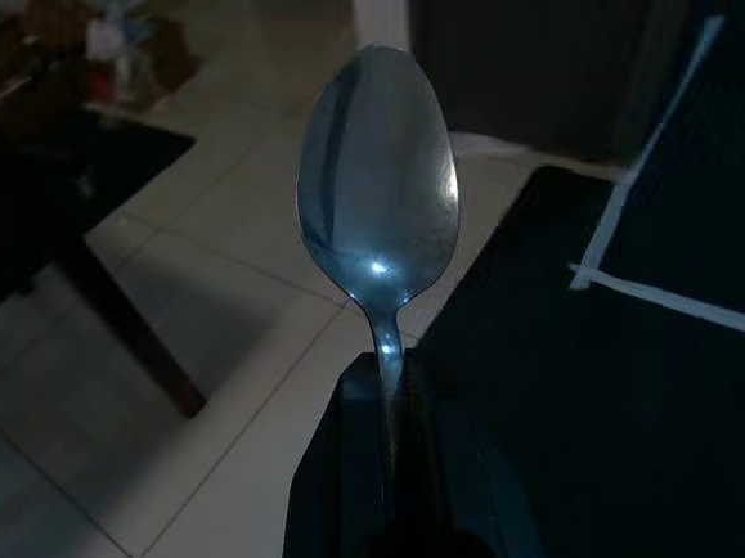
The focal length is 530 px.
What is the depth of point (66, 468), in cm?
88.3
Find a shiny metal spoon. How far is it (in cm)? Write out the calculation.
Location: (377, 193)
Edge pixels: (315, 261), (448, 261)
Apparent size = 448 - 315 = 133 px
Real size ≈ 3.2 cm
Distance from the camera = focal length · real size / apparent size = 530 · 3.2 / 133 = 12.8 cm
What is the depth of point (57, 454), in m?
0.902
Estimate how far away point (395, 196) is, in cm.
12.0
